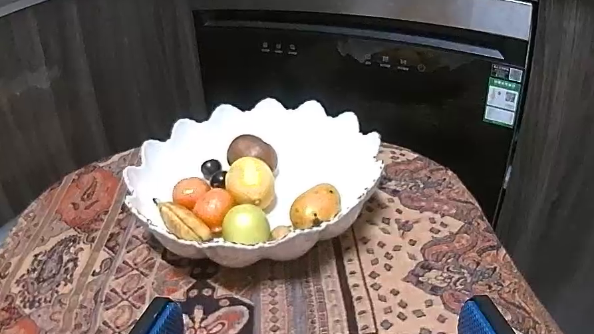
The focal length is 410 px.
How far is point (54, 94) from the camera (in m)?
0.56
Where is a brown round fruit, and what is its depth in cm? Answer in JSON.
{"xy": [245, 146], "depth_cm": 48.7}
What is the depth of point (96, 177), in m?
0.55
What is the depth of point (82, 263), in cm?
39.7
